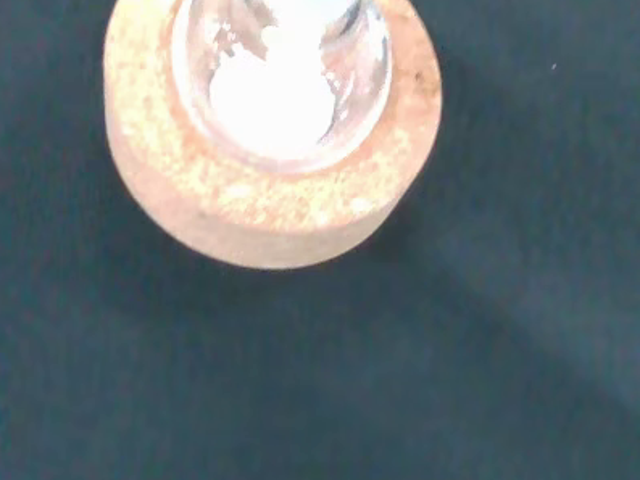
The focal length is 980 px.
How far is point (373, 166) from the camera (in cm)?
23.1
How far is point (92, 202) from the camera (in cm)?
23.9
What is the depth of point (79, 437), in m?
0.225
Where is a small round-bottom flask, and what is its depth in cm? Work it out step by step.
Position in the image: (282, 52)
Endpoints: (173, 57), (390, 57)
Apparent size = 390 - 173 = 217 px
Actual size ~ 4.9 cm
Distance = focal length * actual size / apparent size = 980 * 4.9 / 217 = 22.1 cm
